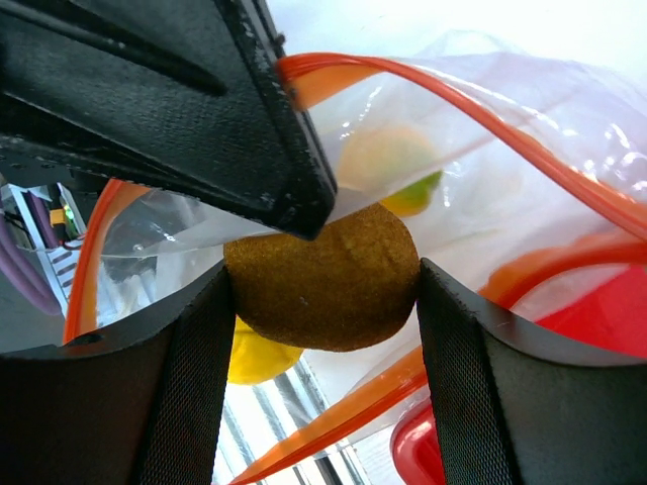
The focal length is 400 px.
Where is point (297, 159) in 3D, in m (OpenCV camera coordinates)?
(-0.006, -0.018, 0.080)

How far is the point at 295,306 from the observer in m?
0.121

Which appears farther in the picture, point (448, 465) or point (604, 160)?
point (604, 160)

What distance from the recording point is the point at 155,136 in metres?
0.076

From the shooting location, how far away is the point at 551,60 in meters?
0.338

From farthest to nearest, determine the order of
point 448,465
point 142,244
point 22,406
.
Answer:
point 142,244
point 448,465
point 22,406

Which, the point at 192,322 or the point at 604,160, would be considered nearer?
the point at 192,322

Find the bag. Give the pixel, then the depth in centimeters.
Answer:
[505,171], 32.5 centimeters

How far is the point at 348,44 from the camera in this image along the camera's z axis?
350 mm

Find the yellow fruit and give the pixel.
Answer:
(255, 360)

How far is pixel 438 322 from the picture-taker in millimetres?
124

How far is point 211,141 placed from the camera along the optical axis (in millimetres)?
76

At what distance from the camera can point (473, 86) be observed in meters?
0.338

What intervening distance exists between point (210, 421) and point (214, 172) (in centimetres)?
7.6

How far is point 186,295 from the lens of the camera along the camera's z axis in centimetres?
12.2

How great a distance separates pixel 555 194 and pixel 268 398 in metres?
0.281

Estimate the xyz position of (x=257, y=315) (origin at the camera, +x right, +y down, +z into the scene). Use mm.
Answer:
(-23, 23, 127)

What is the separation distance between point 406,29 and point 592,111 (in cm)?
17.3

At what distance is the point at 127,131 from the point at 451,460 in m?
0.114
